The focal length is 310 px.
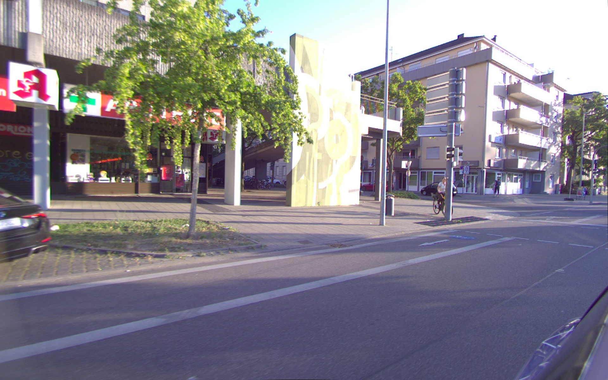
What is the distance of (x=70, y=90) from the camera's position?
572 centimetres

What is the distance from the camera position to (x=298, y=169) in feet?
51.4

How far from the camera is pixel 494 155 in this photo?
3473cm

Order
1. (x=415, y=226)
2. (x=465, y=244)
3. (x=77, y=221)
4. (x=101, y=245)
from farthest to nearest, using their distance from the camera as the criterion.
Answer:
(x=415, y=226)
(x=77, y=221)
(x=465, y=244)
(x=101, y=245)

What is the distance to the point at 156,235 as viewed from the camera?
7.82m

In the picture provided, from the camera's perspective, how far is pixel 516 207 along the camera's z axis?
65.2 feet

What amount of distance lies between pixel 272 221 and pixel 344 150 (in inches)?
316

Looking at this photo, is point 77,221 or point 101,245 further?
point 77,221

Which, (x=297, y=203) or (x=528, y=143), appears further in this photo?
(x=528, y=143)

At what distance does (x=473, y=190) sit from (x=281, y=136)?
1418 inches

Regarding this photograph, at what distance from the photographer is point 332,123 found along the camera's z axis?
16.8 m

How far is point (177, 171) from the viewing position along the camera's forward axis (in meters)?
20.7

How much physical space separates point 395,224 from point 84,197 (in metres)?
14.5

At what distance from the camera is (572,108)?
4857 centimetres

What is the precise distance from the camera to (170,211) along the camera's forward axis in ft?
38.5

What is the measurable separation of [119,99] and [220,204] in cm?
851

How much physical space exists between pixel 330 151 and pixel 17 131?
14755 mm

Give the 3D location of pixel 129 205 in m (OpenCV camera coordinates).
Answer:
(-6.90, 0.74, 12.69)

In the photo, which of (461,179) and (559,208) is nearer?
(559,208)

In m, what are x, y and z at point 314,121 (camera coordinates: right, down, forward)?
(0.75, -3.23, 16.18)

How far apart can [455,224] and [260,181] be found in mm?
21146

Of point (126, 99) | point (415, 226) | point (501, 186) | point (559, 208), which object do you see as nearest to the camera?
point (126, 99)

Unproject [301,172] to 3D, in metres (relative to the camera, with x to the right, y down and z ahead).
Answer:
(0.07, -0.65, 15.78)
